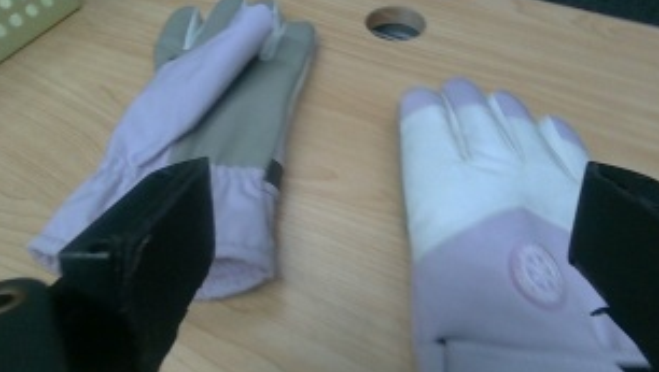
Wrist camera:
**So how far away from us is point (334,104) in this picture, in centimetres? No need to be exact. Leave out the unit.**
32

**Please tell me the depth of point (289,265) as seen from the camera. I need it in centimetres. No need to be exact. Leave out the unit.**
25

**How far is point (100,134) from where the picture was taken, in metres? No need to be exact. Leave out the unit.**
0.31

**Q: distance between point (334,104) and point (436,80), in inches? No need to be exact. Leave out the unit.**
3

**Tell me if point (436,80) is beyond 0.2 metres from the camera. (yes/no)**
Yes.

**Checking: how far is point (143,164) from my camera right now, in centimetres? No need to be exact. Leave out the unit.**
26

